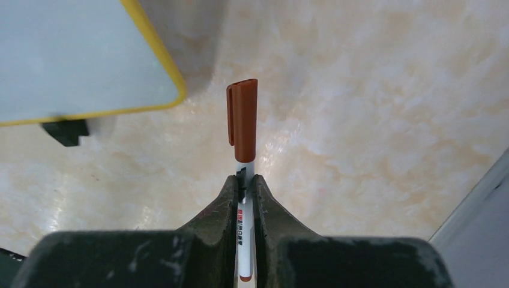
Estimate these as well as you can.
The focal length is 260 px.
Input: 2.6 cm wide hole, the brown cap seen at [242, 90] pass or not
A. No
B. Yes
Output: B.
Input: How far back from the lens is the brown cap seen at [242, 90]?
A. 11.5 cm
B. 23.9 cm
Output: A.
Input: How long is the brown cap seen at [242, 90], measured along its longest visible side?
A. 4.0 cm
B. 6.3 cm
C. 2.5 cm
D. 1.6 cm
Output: A.
